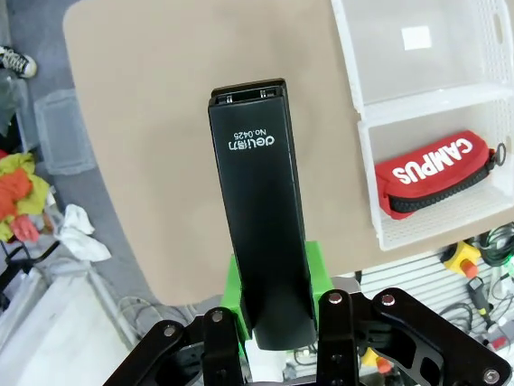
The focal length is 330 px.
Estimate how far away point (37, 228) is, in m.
1.37
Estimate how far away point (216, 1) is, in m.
0.44
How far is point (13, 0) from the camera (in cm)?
107.9
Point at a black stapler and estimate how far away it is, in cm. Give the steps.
Position in the image: (261, 206)
Opposite edges: (228, 221), (301, 211)
Size in pixels = √((301 - 228)² + (221 - 211)²) = 74 px
Actual size ≈ 2.6 cm
Distance from the camera = focal length · actual size / size in pixels = 330 · 2.6 / 74 = 11.6 cm
